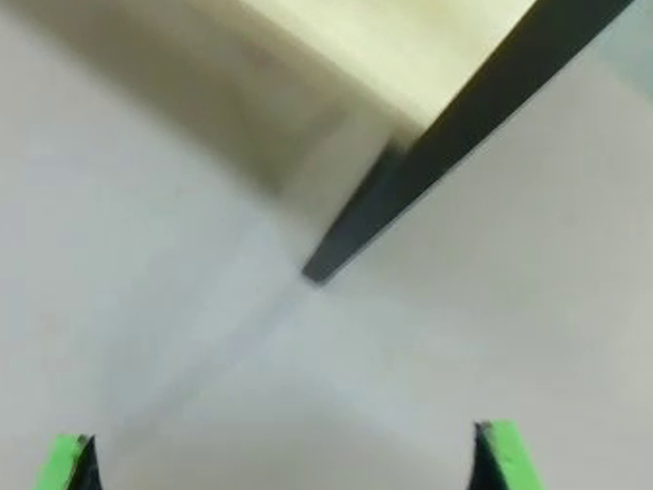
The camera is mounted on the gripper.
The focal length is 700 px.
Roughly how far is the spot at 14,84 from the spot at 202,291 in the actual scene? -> Roughly 135 millimeters.
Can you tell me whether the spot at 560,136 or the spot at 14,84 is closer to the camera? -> The spot at 14,84.
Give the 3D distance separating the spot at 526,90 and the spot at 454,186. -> Roughly 219 millimeters.
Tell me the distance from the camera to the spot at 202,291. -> Roughly 303 millimeters.
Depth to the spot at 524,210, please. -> Roughly 344 millimeters.
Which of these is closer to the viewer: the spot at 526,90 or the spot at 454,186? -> The spot at 526,90.
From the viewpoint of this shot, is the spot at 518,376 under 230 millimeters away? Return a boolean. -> False
